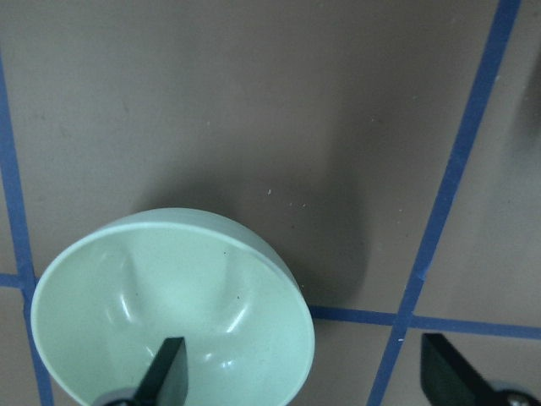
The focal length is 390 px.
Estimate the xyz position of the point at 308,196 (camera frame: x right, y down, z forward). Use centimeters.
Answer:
(2.0, -0.4, 21.5)

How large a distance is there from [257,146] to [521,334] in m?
0.21

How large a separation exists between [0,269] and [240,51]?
19.5 cm

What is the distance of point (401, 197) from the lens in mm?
214

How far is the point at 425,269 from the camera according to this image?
23.3cm

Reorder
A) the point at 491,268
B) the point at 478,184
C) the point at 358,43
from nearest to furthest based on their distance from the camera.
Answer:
the point at 358,43 → the point at 478,184 → the point at 491,268

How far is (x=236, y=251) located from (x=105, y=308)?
0.258 feet

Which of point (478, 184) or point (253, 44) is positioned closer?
point (253, 44)

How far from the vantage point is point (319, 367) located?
10.48 inches

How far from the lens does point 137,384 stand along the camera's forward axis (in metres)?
0.22

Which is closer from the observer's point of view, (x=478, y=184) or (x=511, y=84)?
(x=511, y=84)

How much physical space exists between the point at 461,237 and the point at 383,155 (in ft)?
0.23

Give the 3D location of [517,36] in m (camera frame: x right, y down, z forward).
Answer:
(0.113, -0.077, 0.180)

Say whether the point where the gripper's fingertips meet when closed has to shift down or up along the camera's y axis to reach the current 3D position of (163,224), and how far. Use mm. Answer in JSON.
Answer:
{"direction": "up", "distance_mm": 49}

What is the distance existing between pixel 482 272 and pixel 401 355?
0.251 ft

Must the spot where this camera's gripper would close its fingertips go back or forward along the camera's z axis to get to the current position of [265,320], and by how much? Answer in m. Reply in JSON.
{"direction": "forward", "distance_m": 0.063}

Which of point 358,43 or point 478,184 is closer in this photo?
point 358,43

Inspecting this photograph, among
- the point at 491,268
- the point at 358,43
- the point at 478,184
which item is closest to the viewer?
the point at 358,43

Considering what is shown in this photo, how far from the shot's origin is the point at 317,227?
0.22 metres

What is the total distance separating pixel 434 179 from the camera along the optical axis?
0.21 meters

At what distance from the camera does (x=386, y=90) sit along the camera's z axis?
0.19m

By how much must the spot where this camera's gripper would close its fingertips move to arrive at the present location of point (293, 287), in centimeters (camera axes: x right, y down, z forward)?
(-0.3, -2.2, 0.9)

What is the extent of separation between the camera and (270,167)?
0.681 ft

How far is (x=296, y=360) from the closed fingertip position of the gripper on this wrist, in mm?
41

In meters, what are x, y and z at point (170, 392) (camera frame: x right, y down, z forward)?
(-0.032, 0.059, 0.122)

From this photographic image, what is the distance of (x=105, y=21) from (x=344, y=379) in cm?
25.7

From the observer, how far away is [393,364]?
0.26m
